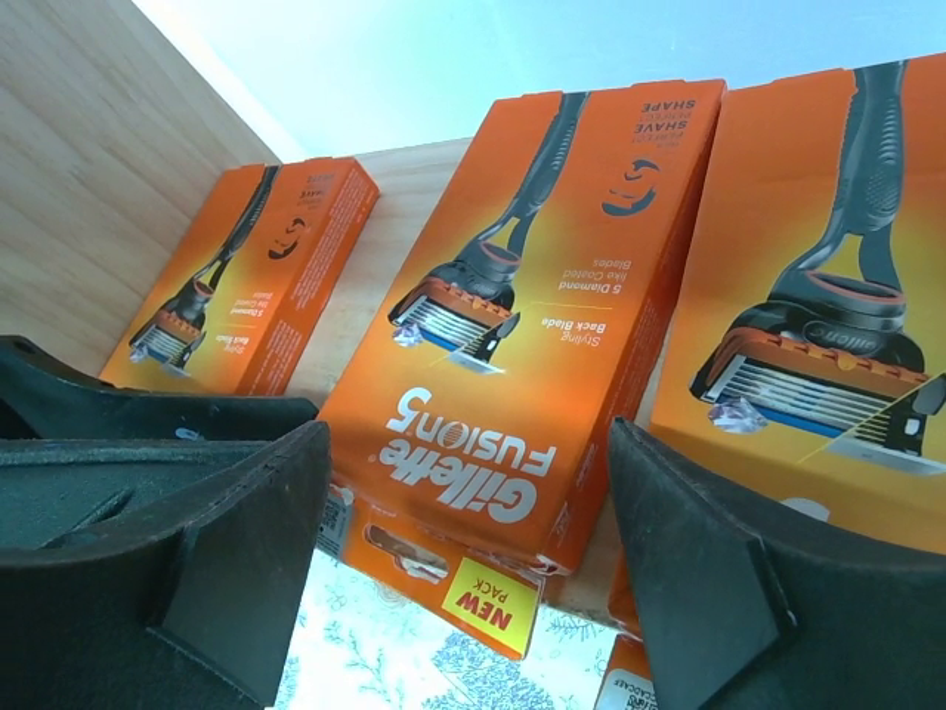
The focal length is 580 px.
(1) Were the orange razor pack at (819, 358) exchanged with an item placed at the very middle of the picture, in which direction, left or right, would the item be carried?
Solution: Right
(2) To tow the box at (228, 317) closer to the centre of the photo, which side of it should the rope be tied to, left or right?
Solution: Right
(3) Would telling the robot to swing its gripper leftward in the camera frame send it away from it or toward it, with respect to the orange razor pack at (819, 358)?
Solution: Away from it
